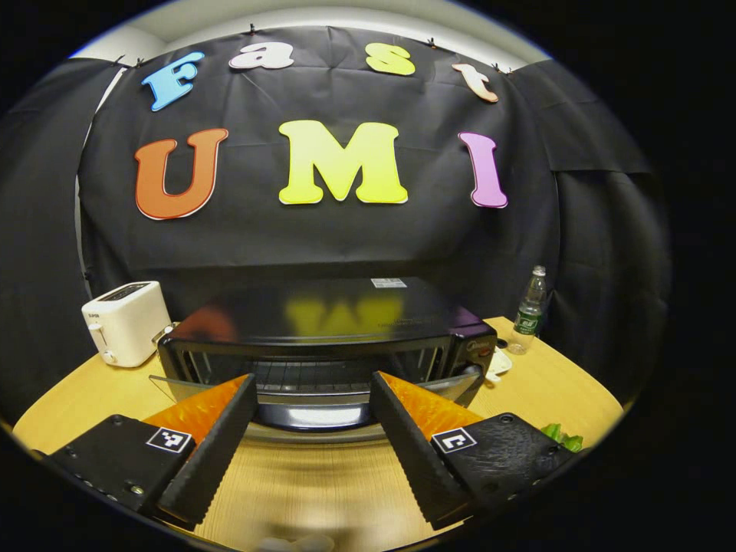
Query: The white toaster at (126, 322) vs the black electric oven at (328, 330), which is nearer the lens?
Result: The black electric oven, I think.
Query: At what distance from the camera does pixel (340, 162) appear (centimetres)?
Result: Somewhere near 58.0 cm.
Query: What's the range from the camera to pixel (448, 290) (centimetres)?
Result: It's about 70.9 cm away.
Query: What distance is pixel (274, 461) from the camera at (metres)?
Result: Its depth is about 0.206 m.
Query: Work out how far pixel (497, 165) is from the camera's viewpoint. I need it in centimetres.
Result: The depth is 67.9 cm.
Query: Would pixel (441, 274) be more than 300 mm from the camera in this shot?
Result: Yes.
